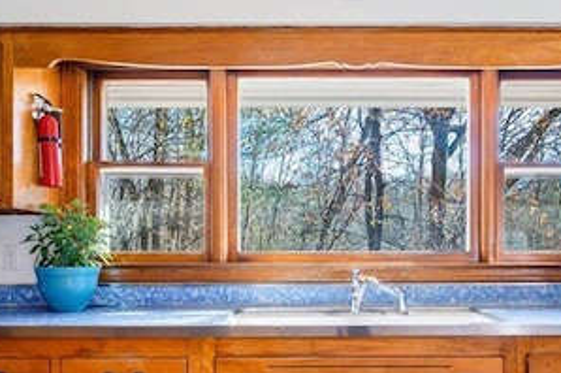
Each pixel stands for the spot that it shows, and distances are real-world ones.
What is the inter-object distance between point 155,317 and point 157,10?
1.17m

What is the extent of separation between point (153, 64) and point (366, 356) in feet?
4.64

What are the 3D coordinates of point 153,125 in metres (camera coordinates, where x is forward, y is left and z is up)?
(3.13, 0.54, 0.25)

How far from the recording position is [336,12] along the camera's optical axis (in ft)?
9.01

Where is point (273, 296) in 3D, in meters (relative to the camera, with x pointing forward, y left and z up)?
(2.91, 0.02, -0.47)

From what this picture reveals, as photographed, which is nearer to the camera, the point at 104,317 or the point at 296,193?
the point at 104,317

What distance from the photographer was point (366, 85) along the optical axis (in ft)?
9.91

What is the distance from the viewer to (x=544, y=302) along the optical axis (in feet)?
9.19

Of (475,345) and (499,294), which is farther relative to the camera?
(499,294)

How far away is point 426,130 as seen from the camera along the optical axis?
3000 millimetres

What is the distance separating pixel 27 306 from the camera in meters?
3.02

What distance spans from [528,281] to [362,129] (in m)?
0.96

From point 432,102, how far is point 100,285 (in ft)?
5.27

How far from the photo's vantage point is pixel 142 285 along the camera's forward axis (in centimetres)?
298

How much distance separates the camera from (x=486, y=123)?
2924mm

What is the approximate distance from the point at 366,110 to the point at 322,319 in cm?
95

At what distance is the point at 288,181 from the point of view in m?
3.04

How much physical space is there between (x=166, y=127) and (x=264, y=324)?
117cm

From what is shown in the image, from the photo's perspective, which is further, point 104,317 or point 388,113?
point 388,113

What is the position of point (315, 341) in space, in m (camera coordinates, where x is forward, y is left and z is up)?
(2.28, -0.12, -0.52)

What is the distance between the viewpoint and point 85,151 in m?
3.10
